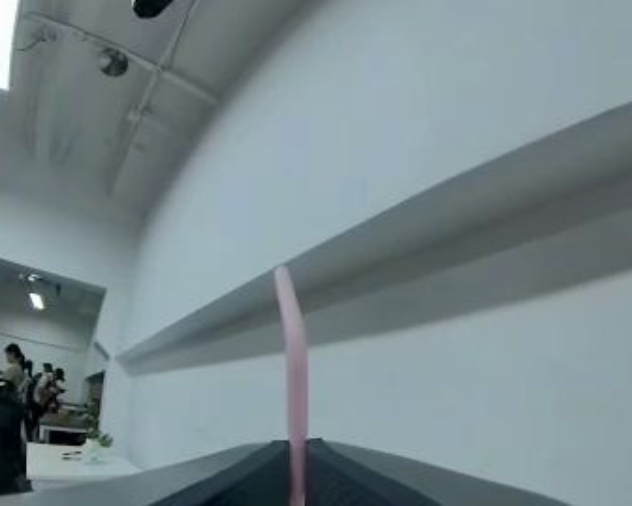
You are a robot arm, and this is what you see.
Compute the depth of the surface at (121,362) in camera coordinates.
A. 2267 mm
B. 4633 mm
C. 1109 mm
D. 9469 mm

A

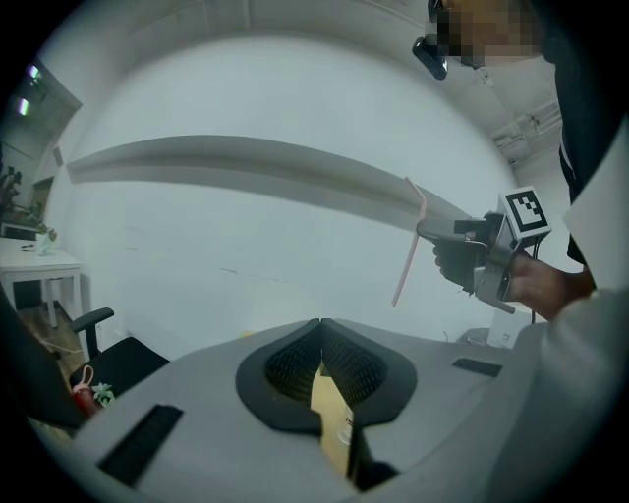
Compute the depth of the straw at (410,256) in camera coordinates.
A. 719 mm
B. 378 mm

A

